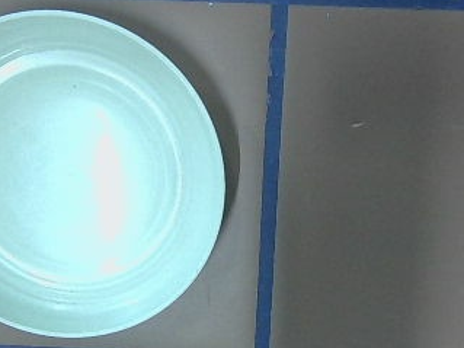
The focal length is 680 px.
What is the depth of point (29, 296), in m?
0.431
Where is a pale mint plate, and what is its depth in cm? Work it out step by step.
Location: (61, 174)
Opposite edges: (59, 12), (59, 335)
Size in the image = 335 - 12 = 323 px
Physical size ≈ 19.4 cm
Distance = focal length * physical size / size in the image = 680 * 19.4 / 323 = 40.8 cm
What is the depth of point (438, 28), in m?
0.392
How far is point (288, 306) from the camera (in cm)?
44.3
